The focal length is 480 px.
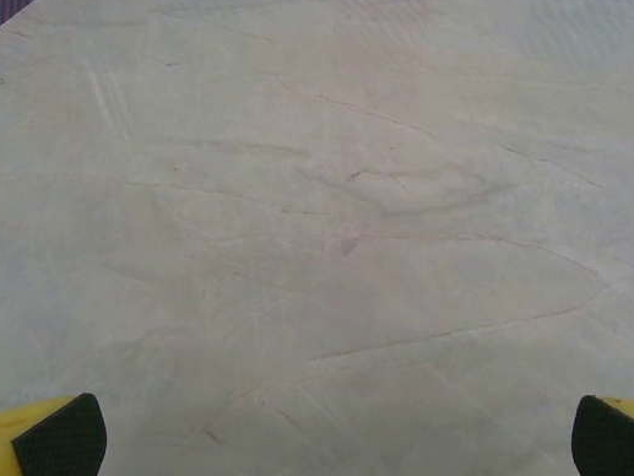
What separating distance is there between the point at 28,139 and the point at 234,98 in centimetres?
10.7

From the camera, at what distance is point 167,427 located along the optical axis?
15.0 centimetres

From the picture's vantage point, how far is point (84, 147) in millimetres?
243

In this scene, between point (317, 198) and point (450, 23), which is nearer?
point (317, 198)

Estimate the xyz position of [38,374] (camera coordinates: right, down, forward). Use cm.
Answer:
(-9.3, 4.6, 16.2)

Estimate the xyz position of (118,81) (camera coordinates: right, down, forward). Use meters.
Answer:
(-0.116, -0.091, 0.284)

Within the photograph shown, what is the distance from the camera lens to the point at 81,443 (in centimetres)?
8.7

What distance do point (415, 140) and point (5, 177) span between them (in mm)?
198

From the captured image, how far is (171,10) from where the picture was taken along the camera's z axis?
0.34 metres

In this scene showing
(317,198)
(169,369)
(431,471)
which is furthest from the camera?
(317,198)

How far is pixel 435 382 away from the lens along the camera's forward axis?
0.518 feet

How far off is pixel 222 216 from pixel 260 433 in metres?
0.10

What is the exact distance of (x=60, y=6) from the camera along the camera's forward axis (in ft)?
1.15

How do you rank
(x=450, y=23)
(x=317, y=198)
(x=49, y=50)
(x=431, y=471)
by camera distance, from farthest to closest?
1. (x=450, y=23)
2. (x=49, y=50)
3. (x=317, y=198)
4. (x=431, y=471)

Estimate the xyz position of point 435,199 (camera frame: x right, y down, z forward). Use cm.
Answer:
(5.4, -1.7, 21.5)

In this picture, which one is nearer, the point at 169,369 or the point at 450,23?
the point at 169,369

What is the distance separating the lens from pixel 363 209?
0.695 ft

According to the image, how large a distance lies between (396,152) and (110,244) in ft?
0.45

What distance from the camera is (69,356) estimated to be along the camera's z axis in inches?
6.56

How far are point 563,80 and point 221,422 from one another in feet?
0.88

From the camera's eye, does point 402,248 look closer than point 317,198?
Yes

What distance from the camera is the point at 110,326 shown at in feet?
0.57
